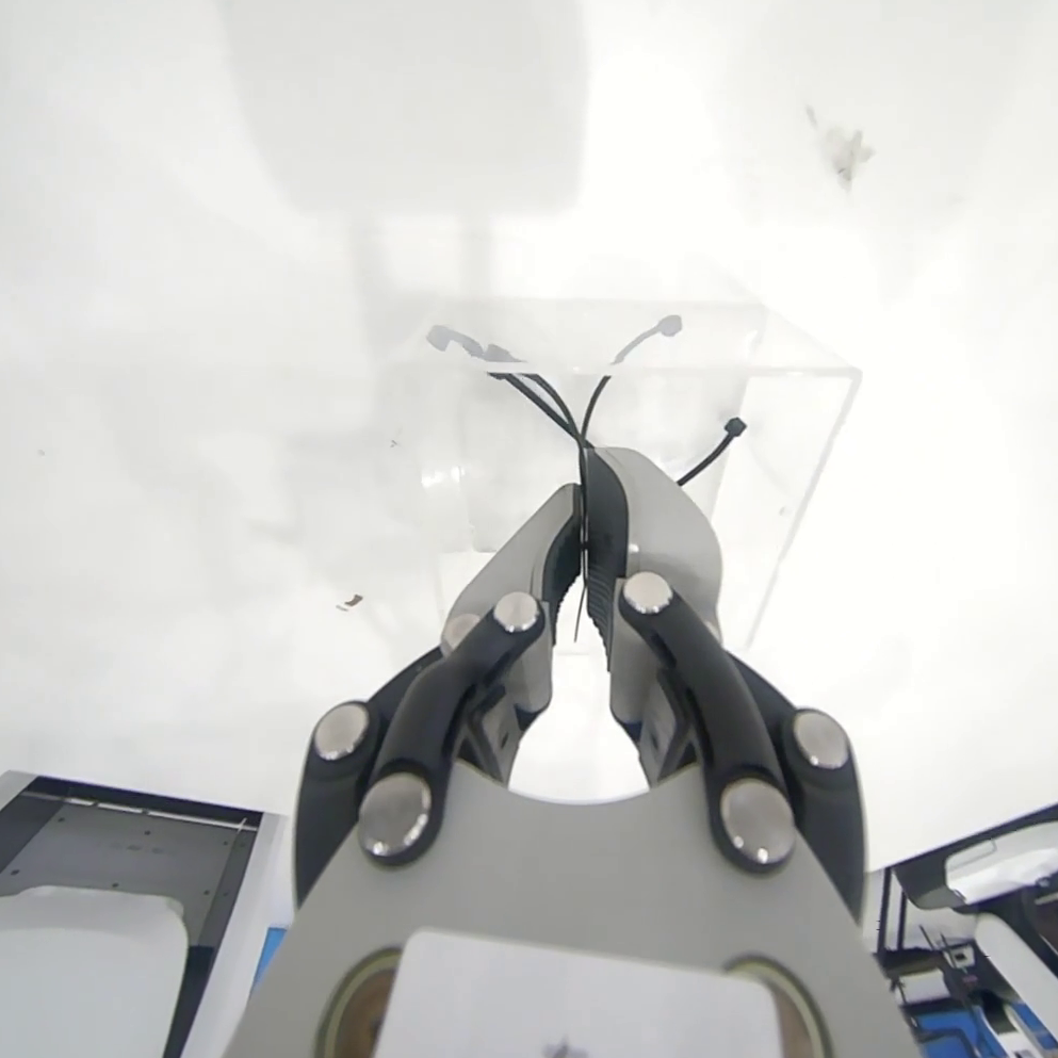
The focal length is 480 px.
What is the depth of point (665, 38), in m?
0.096
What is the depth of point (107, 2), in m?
0.087
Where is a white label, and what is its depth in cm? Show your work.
Position in the image: (475, 1006)
Opposite edges: (389, 1004), (774, 1004)
Size in the image = 774 - 389 = 385 px
Actual size: about 3.5 cm
Depth = focal length * actual size / size in the image = 480 * 3.5 / 385 = 4.4 cm
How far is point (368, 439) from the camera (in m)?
0.143
